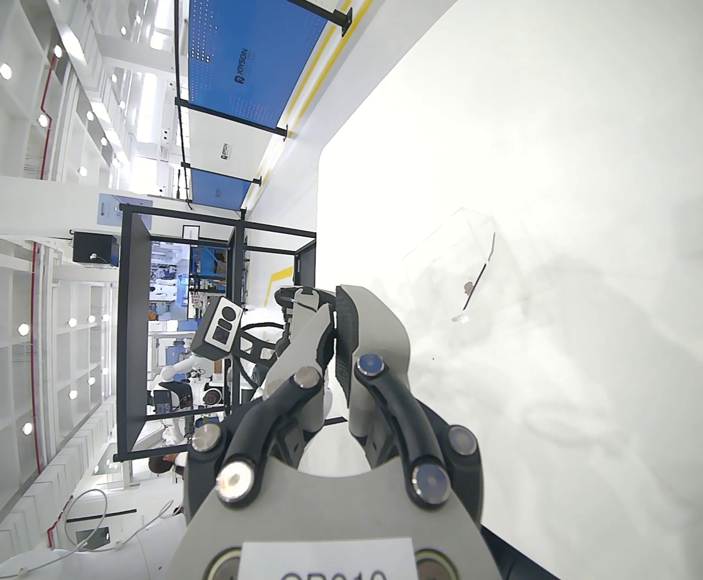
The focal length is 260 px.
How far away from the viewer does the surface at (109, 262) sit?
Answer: 3763 millimeters
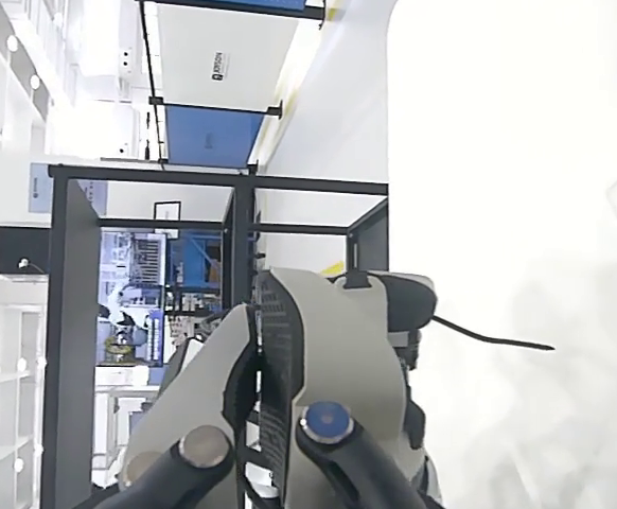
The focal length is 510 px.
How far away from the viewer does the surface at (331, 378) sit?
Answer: 92 millimeters
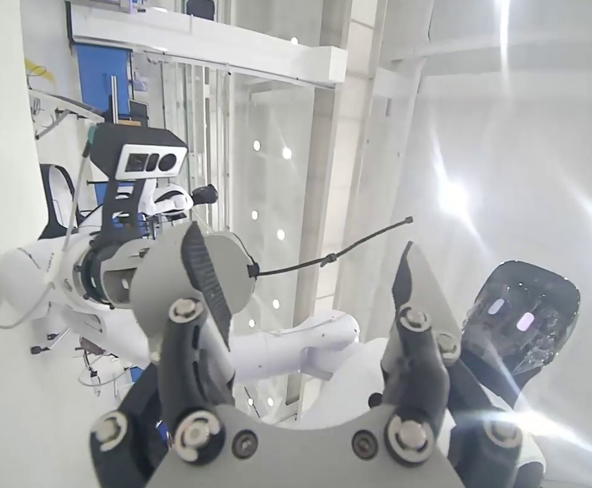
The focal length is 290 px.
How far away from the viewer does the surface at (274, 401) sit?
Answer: 5157 millimeters
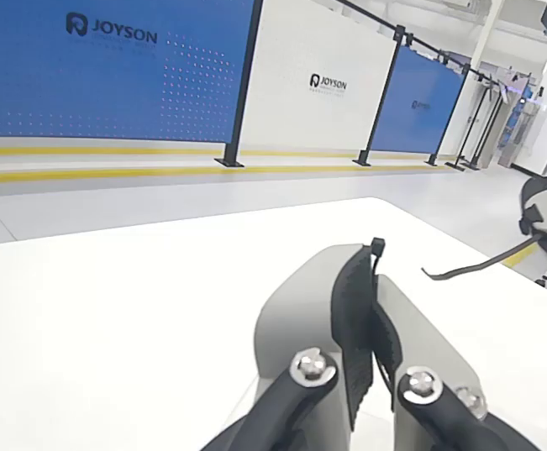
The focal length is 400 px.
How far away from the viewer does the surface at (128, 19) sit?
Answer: 1977 millimeters
